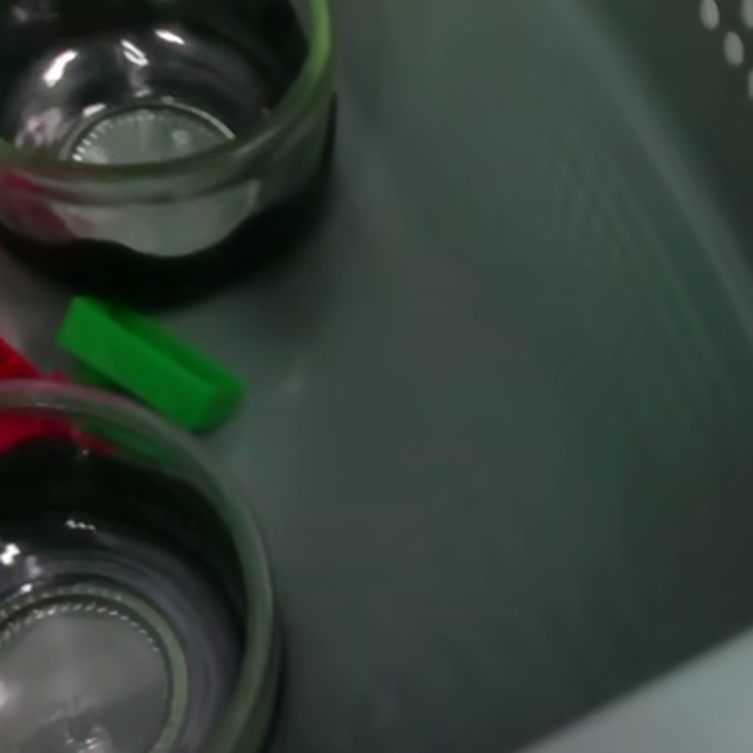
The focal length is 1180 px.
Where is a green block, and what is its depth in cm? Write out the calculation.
Pixel: (150, 364)
Endpoints: (62, 320), (234, 408)
Size in pixels = √((234 − 62)² + (408 − 320)²) = 193 px
True size ≈ 3.5 cm
Distance = focal length × true size / size in pixels = 1180 × 3.5 / 193 = 21.4 cm
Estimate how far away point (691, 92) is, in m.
0.264
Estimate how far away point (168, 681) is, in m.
0.207
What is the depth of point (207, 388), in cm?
22.0
